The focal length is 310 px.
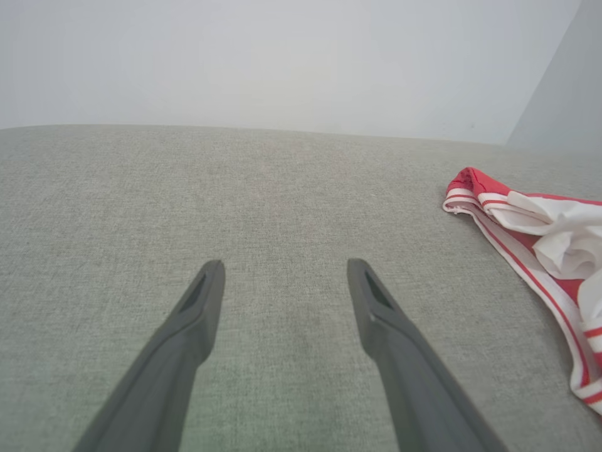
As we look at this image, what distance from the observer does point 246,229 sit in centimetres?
21.3

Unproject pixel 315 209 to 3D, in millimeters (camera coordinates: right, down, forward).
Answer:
(12, -13, 233)

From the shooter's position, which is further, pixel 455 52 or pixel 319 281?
pixel 455 52

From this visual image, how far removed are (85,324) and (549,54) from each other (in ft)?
2.63

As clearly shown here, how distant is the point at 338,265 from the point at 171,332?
13.3cm

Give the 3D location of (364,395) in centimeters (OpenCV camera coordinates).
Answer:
(2.9, 7.8, 14.4)

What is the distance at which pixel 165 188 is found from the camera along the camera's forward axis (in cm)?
24.4

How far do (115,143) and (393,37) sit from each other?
464 millimetres

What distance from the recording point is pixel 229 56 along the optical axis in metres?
0.48

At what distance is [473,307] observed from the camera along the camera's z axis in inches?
7.12

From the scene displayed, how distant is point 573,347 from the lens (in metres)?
0.16

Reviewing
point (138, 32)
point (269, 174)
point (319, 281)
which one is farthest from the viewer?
point (138, 32)

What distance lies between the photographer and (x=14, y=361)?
0.458 feet

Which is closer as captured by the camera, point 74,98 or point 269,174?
point 269,174

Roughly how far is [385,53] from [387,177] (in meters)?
0.36

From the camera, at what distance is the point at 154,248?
0.641 feet

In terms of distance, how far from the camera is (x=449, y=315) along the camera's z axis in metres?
0.18

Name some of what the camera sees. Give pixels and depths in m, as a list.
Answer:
- pale wall (204, 62): 0.480 m
